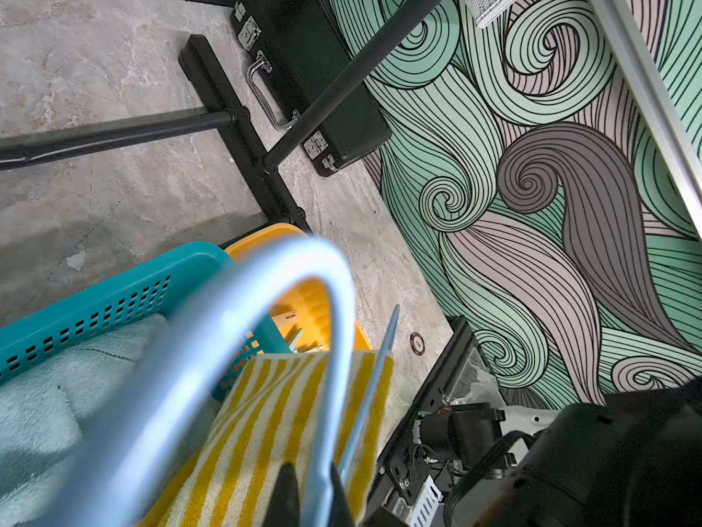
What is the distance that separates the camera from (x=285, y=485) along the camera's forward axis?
78 millimetres

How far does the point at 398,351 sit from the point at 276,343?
0.34 meters

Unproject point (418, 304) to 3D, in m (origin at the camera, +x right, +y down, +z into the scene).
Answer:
(0.130, 0.078, 0.718)

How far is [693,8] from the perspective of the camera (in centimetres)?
51.9

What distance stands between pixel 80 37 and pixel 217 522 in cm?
50.1

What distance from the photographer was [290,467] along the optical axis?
0.280 ft

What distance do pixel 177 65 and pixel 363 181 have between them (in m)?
0.38

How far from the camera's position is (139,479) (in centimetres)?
4.3

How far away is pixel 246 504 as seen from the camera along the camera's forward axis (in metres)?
0.20

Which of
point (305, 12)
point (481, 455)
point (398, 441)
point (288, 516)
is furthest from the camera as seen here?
point (305, 12)

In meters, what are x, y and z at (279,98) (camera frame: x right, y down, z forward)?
(-0.124, -0.259, 0.590)

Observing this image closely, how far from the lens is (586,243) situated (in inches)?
26.46

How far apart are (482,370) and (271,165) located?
1.973 feet

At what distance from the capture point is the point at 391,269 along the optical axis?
2.272ft

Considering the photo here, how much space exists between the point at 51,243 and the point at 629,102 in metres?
0.77

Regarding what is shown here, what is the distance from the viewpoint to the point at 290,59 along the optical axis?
0.57m

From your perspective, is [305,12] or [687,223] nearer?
[687,223]

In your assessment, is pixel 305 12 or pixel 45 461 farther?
pixel 305 12

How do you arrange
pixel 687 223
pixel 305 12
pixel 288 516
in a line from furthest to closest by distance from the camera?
pixel 305 12 → pixel 687 223 → pixel 288 516

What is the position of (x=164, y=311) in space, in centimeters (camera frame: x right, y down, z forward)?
(-19.0, 4.6, 33.6)

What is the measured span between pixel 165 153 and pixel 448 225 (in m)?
0.57

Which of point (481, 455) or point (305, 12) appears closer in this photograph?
point (481, 455)

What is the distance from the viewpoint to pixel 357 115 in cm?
66.5
